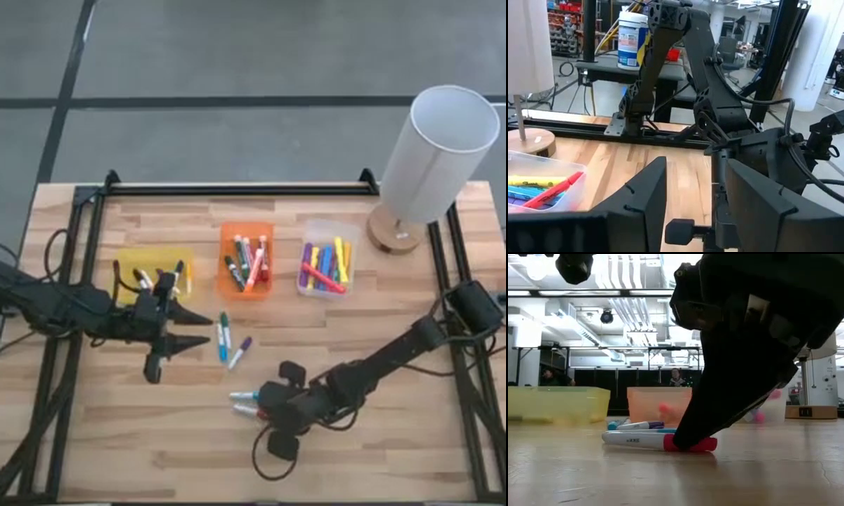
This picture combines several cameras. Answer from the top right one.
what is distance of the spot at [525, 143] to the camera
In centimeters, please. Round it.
54 centimeters
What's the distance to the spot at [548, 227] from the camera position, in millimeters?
36 millimeters
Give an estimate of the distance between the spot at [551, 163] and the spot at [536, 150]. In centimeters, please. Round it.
11 centimeters
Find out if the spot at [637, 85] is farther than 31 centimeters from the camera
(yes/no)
Yes
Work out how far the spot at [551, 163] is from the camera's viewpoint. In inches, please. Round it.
18 inches
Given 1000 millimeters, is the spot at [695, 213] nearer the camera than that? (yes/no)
Yes
